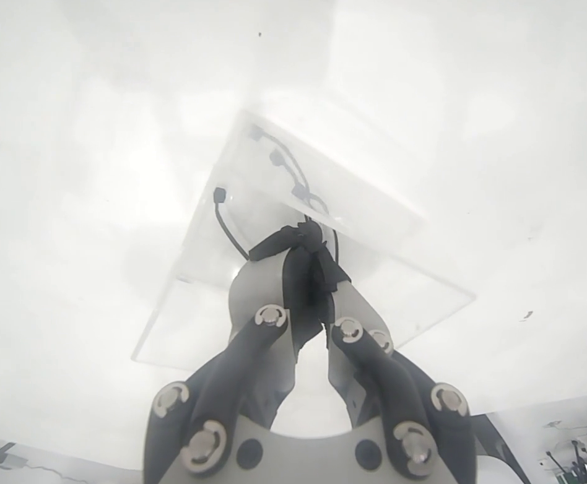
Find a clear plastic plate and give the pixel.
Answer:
(378, 241)

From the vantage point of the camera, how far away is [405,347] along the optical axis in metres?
0.196

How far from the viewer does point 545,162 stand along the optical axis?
0.351 ft

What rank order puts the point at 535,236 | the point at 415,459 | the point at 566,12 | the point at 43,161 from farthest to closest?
the point at 535,236 > the point at 43,161 > the point at 566,12 > the point at 415,459

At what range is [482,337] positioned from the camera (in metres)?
0.189

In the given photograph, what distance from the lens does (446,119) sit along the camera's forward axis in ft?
0.319

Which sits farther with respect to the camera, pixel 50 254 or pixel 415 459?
pixel 50 254

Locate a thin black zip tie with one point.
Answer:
(219, 195)

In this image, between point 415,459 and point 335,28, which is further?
point 335,28

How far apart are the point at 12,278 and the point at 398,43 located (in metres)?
0.193

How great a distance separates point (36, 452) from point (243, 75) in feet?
12.472

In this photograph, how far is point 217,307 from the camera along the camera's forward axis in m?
0.161

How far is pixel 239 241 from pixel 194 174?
0.035 meters

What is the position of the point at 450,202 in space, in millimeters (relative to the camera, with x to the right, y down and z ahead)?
(70, -17, 118)

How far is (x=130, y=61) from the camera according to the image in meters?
0.089

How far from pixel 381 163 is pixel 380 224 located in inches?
1.17

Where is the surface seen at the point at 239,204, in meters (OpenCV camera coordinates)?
(-0.022, -0.015, 0.118)

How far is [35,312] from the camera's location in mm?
160

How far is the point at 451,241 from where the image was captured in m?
0.132
